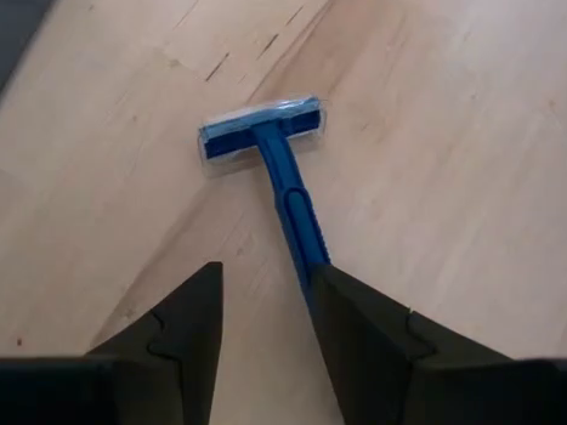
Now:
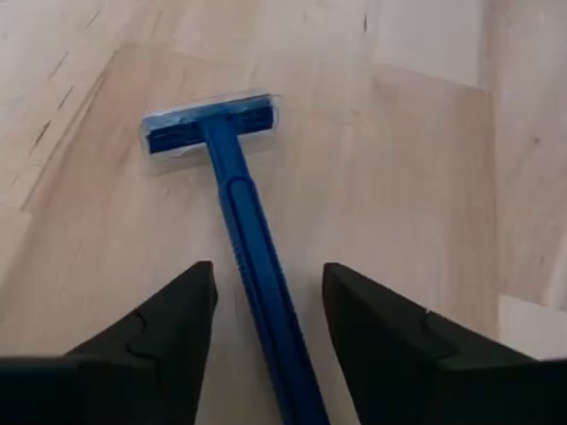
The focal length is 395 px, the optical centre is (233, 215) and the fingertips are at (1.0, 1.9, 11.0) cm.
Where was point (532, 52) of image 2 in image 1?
out of view
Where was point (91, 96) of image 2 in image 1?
[317, 19]
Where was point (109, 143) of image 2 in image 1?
[327, 66]
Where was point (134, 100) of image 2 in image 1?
[351, 35]
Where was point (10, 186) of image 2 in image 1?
[238, 82]
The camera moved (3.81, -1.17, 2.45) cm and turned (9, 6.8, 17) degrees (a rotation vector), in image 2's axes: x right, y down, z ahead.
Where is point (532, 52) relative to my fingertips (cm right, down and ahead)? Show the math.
Match in image 1: out of view, so can't triangulate
Estimated depth ≈ 13.8 cm
Right of the camera ≈ 10.6 cm
Down from the camera ≈ -5.8 cm
Offset = (right, down, depth) - fingertips = (10.6, -5.8, 13.8) - (1.0, 1.9, 11.0) = (9.6, -7.7, 2.8) cm
If I closed now, would that point be between the fingertips? no
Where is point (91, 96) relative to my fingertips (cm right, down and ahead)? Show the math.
Match in image 1: (317, 19)
Lens distortion: small
Corrected for the turn = (317, 19) rotated by (-9, -6.8, -17) degrees = (218, 84)
Parallax in x = 218 - 91 = 127 px
Pixels from centre = 218 - 233 = -15 px
Depth = (focal length · move right - pixels from centre · move ahead) / parallax = (395 · 3.81 - (-15) · 2.45) / 127 = (1504.95 - (-36.75)) / 127 = 1541.7 / 127 = 12.1 cm
Right of the camera = (x - centre x) · depth / focal length = (91 - 233) · 12.1 / 395 = -4.3 cm
Down from the camera = (y - centre y) · depth / focal length = (96 - 215) · 12.1 / 395 = -3.6 cm
Offset = (right, down, depth) - fingertips = (-4.3, -3.6, 12.1) - (1.0, 1.9, 11.0) = (-5.3, -5.5, 1.1) cm
If I closed now, would that point be between the fingertips? no
